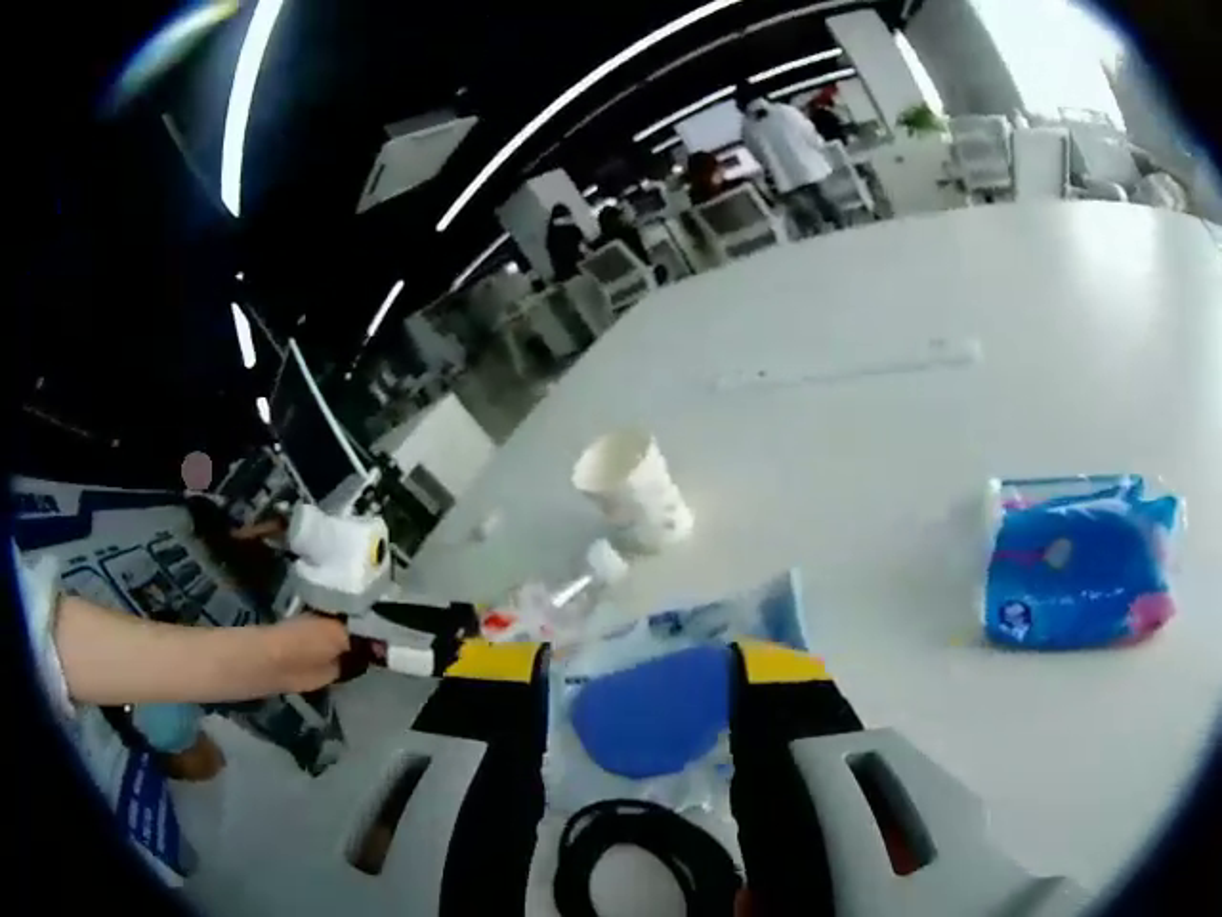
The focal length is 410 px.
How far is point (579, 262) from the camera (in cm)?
285.3
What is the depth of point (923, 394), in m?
0.27
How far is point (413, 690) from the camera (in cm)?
33.7
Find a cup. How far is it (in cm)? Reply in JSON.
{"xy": [659, 524], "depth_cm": 29.7}
